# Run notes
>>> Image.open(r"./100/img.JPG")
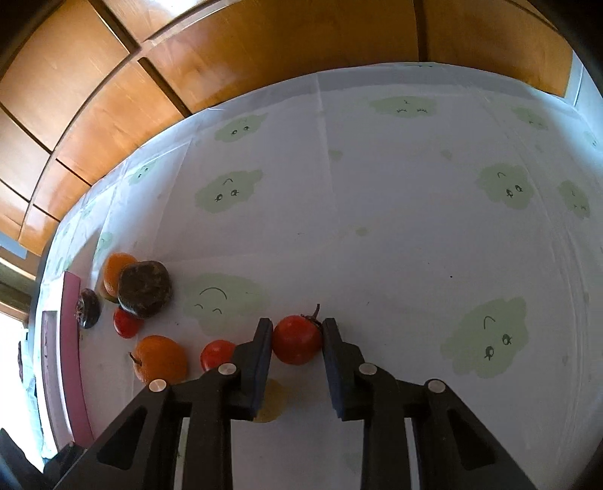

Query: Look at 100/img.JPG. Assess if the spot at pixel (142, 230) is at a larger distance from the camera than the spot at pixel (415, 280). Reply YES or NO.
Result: YES
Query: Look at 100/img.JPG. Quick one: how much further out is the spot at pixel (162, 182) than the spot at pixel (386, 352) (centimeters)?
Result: 11.9 centimetres
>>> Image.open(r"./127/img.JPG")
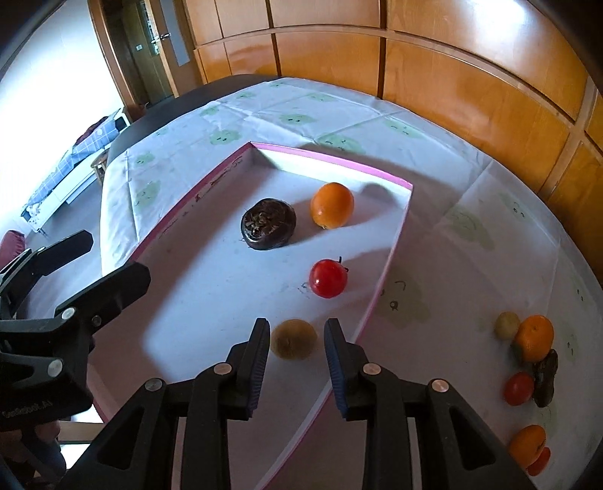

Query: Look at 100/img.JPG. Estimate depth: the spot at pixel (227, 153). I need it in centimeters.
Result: 20.9 centimetres
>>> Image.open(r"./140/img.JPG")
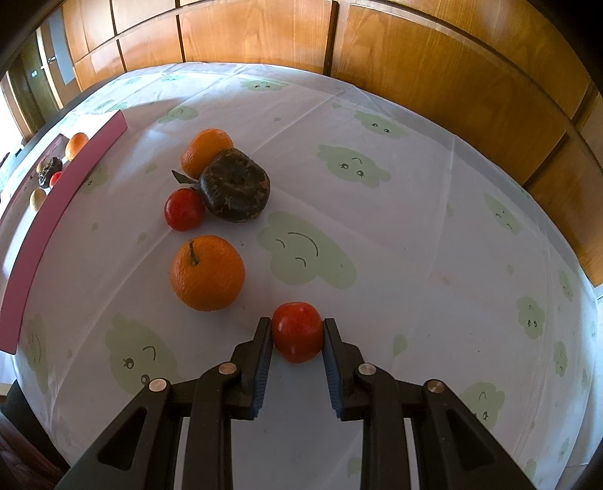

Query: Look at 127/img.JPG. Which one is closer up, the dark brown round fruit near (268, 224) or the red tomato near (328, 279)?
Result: the red tomato
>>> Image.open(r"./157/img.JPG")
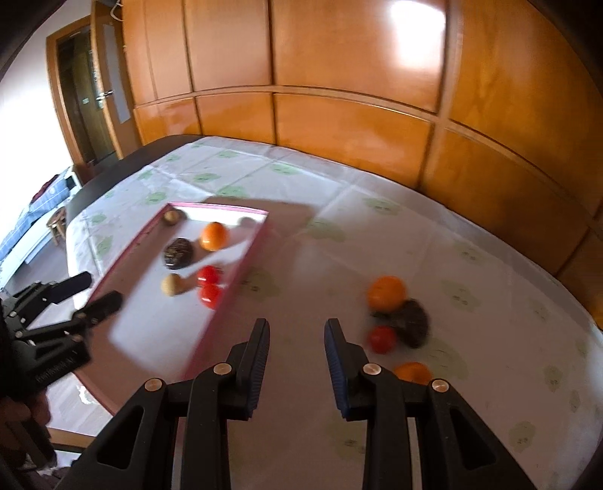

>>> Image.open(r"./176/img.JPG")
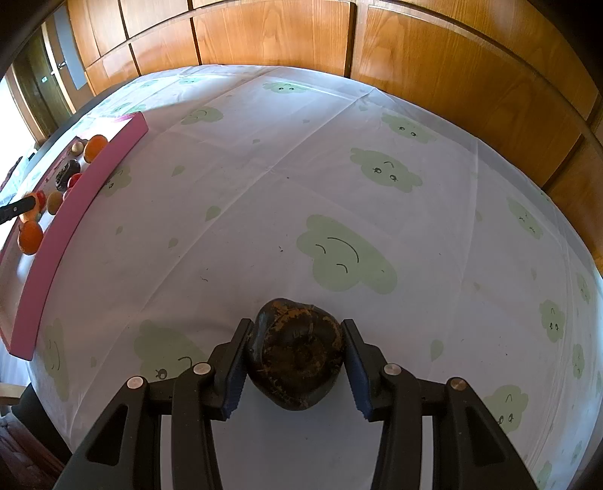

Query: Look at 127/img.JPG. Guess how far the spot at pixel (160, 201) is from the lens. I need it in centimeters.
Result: 25.0 centimetres
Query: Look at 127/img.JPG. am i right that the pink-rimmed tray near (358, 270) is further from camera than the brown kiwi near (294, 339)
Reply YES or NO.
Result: YES
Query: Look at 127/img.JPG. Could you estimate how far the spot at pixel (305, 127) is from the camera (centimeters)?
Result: 29.7 centimetres
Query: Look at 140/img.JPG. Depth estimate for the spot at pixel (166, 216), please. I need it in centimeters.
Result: 13.1 centimetres
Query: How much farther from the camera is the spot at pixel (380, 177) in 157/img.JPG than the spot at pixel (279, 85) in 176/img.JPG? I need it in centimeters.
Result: 17.4 centimetres
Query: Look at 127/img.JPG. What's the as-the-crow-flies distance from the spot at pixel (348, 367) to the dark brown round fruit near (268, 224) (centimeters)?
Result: 12.3 centimetres
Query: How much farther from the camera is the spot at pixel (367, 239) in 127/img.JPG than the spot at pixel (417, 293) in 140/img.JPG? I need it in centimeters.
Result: 4.6 centimetres
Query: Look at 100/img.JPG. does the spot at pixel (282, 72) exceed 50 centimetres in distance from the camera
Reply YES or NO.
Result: NO
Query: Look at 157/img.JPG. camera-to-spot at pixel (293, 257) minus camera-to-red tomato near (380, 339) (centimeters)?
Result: 8.8 centimetres
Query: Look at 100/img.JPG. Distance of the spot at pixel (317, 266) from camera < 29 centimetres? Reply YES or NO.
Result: YES
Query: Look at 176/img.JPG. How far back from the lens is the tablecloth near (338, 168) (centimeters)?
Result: 17.5 centimetres
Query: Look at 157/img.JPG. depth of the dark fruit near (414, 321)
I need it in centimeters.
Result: 19.8 centimetres
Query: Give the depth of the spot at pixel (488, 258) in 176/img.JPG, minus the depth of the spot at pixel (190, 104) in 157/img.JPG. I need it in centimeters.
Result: -49.6 centimetres
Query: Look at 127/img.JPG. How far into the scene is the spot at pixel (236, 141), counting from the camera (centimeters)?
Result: 30.3 centimetres
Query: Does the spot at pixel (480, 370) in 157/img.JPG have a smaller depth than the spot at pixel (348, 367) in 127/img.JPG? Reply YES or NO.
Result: NO
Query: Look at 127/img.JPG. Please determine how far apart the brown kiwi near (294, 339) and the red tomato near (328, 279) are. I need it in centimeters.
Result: 4.4 centimetres
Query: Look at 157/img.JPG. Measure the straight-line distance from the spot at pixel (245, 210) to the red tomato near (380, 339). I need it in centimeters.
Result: 23.6 centimetres
